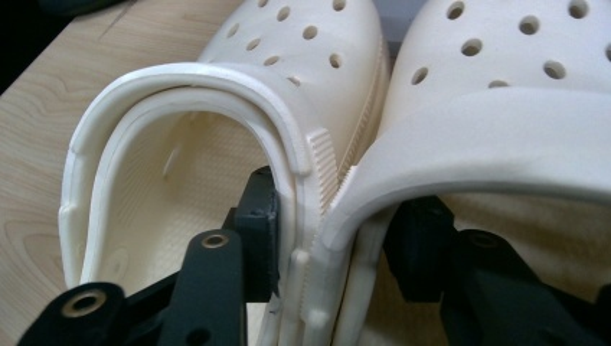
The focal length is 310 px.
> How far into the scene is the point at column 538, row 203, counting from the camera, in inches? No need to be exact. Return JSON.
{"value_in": 5}
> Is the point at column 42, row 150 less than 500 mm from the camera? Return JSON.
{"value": true}
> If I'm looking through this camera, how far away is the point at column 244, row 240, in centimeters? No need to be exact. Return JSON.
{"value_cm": 7}
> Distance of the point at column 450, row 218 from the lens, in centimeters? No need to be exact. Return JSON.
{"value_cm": 7}
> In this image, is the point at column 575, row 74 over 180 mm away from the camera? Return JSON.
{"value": false}
